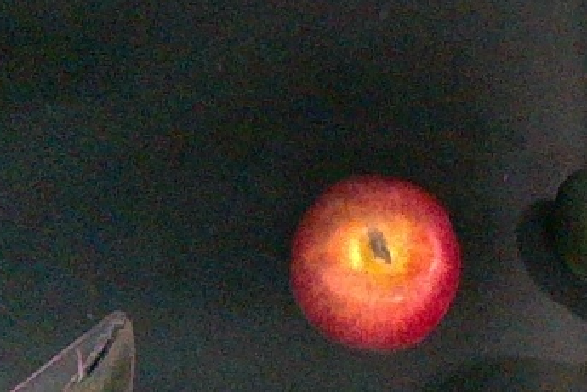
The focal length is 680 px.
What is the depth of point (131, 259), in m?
0.31
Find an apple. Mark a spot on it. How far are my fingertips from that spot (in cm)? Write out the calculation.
Where the fingertips would meet: pixel (409, 343), depth: about 10.0 cm
Apple: pixel (376, 251), depth: about 25.7 cm
Ahead = object depth - fingertip depth = 25.7 - 10.0 = 15.7 cm
Right of the fingertips: about 0.0 cm
Down from the fingertips: about 0.0 cm
Total distance = sqrt(ahead^2 + right^2 + down^2) = sqrt(15.7^2 + 0.0^2 + 0.0^2) = 15.7 cm
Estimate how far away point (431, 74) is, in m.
0.35
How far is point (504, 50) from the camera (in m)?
0.36
